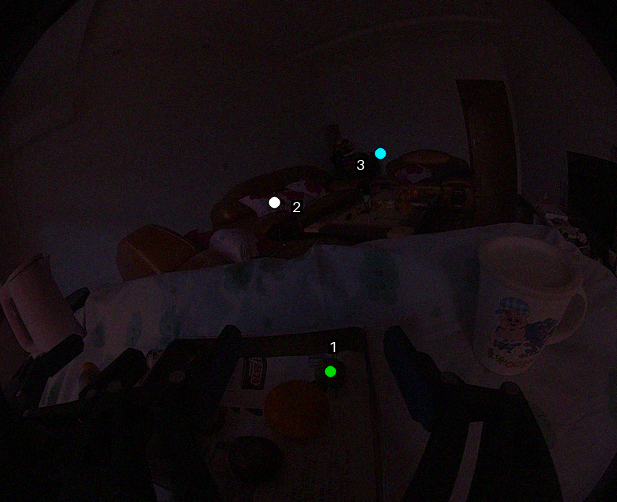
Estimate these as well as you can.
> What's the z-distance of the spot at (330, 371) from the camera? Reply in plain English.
The distance between the camera and the spot at (330, 371) comes out to 0.18 m.
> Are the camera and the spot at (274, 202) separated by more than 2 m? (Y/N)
Y
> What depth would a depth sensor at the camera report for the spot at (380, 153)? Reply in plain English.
The spot at (380, 153) lies at roughly 3.85 m from the camera.
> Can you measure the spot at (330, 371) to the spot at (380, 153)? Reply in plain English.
The direct distance between the spot at (330, 371) and the spot at (380, 153) works out to 4.42 m.
